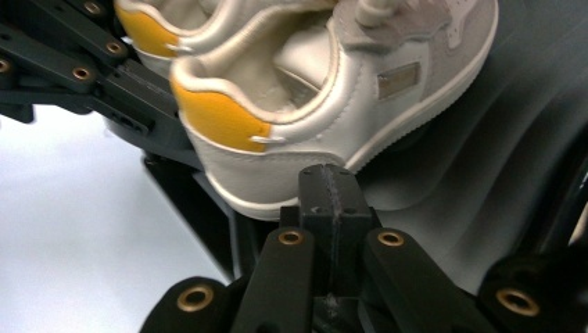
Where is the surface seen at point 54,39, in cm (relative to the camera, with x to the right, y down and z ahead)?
(-9.9, -5.3, 12.4)

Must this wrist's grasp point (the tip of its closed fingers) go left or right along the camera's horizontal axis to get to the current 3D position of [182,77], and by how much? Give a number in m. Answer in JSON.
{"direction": "left", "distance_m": 0.048}

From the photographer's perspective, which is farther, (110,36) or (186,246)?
(186,246)

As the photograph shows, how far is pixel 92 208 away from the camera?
0.852 feet

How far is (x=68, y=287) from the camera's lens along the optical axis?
21.6 cm

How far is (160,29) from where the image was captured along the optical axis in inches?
4.99

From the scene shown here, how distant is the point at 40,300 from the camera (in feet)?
0.687

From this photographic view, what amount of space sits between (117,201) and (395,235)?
0.266 metres

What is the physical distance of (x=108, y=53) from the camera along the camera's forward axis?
0.403 ft

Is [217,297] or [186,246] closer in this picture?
[217,297]

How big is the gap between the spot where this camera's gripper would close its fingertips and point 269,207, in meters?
0.031

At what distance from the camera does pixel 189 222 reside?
0.247m

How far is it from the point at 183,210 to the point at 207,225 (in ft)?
0.087

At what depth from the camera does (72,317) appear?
20.4 cm

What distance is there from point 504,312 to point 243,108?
0.088 metres

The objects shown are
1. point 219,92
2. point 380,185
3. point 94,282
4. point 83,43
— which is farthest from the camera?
point 94,282

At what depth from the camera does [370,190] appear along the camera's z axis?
154mm

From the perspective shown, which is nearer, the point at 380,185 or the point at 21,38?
the point at 21,38

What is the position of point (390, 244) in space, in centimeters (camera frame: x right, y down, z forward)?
(2.2, 1.8, 6.8)

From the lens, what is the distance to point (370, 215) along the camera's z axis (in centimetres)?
7.6

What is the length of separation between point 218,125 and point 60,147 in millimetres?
283

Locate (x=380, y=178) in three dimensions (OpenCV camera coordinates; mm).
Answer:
(45, 6, 157)

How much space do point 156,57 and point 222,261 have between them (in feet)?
0.500

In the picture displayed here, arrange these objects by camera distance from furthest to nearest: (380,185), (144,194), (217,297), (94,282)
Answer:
(144,194) > (94,282) > (380,185) > (217,297)

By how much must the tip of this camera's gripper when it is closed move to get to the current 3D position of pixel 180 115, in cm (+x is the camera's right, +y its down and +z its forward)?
(-5.4, -2.7, 0.9)

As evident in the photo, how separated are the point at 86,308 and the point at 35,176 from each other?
0.482 feet

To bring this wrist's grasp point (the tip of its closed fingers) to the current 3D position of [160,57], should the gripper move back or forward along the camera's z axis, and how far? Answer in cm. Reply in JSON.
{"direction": "forward", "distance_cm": 2.4}
